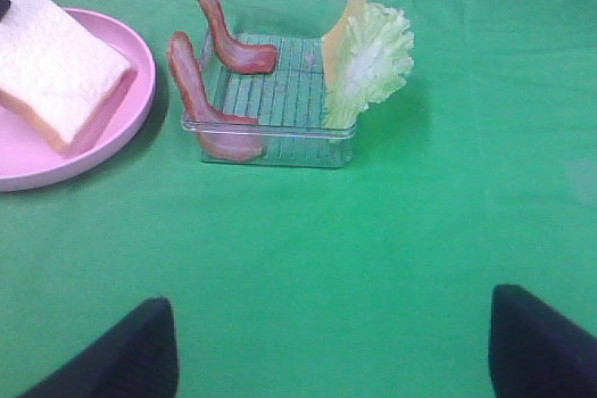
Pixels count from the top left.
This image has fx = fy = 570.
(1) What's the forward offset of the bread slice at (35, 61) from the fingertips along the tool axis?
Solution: Approx. 36.3 cm.
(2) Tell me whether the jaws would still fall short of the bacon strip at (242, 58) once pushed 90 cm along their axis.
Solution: no
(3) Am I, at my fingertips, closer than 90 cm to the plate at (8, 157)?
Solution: yes
